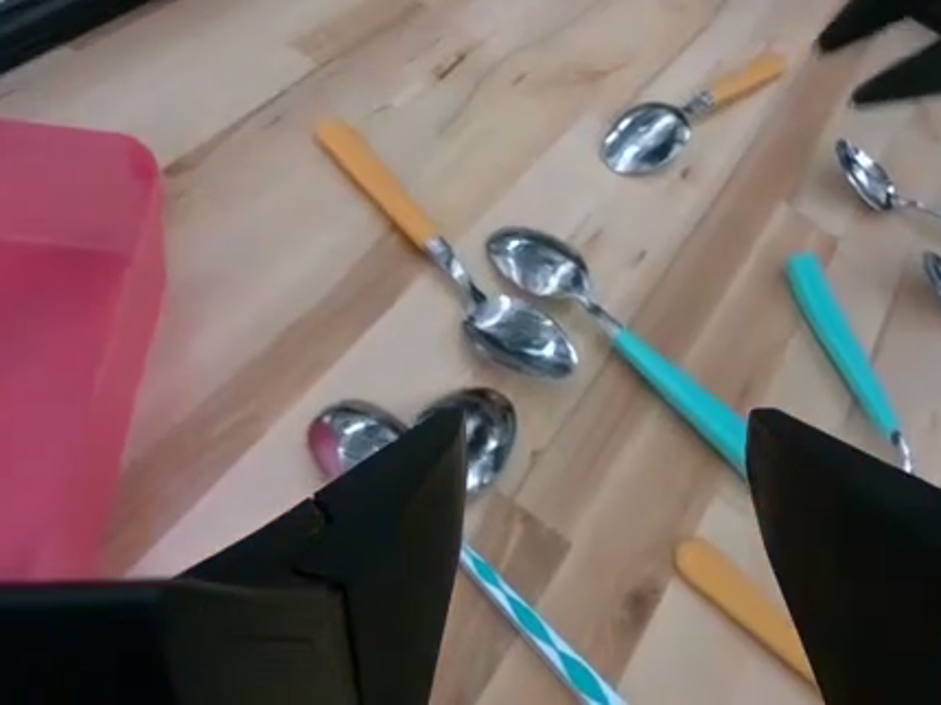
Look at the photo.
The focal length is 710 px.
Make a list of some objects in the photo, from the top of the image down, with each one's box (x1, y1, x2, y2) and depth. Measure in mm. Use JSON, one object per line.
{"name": "spoon with orange handle", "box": [600, 53, 788, 175], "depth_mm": 440}
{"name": "spoon with orange handle", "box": [315, 120, 578, 379], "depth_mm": 331}
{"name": "spoon with teal handle", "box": [486, 228, 746, 477], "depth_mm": 368}
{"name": "spoon with teal handle", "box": [786, 252, 915, 473], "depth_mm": 398}
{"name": "spoon with teal handle", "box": [309, 388, 626, 705], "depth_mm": 299}
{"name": "spoon with orange handle", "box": [674, 539, 816, 683], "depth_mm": 309}

